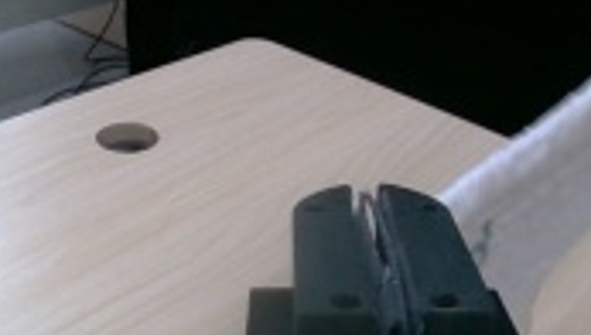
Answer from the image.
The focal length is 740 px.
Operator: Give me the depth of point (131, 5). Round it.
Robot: Around 1.5 metres.
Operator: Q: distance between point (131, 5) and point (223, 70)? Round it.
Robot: Around 0.9 metres.
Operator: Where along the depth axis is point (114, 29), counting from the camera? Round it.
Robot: Around 2.4 metres.
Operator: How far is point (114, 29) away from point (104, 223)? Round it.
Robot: Around 2.0 metres.
